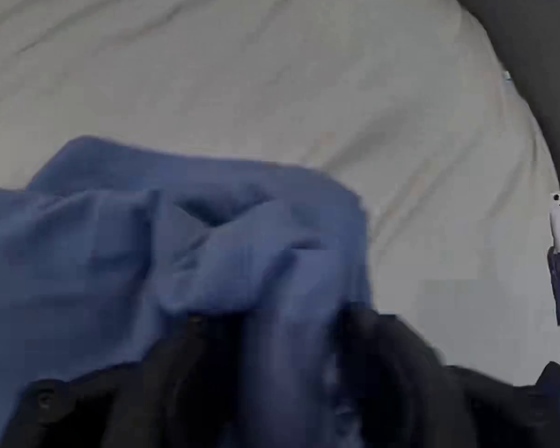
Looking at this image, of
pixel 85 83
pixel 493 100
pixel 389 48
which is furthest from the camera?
pixel 493 100

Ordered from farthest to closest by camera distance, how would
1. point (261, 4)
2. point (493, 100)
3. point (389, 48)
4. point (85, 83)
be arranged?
point (493, 100) → point (389, 48) → point (261, 4) → point (85, 83)

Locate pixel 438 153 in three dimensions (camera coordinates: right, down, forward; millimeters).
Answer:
(132, -56, 188)

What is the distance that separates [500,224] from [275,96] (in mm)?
249

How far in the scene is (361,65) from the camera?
0.600ft

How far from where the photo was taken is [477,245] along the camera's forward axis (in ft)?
0.605

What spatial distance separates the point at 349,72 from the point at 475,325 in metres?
0.228

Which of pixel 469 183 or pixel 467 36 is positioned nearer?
pixel 469 183

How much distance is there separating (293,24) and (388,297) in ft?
0.691

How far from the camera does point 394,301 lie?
0.469 feet

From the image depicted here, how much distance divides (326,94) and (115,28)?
0.153 m

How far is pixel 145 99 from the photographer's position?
0.116m

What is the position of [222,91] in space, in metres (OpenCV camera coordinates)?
(-0.033, -0.073, 0.133)

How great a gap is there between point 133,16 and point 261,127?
12.7 cm

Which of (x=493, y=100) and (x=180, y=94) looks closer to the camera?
(x=180, y=94)

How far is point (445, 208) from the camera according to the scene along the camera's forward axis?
0.175 m

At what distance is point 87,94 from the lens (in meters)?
0.105

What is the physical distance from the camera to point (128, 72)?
116mm

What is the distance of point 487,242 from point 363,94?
173 millimetres

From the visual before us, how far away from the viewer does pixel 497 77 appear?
0.346 metres

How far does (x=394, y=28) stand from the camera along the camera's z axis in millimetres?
230

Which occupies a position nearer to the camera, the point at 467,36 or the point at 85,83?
the point at 85,83

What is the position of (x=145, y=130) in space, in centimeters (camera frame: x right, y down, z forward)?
(-6.7, -4.4, 11.3)
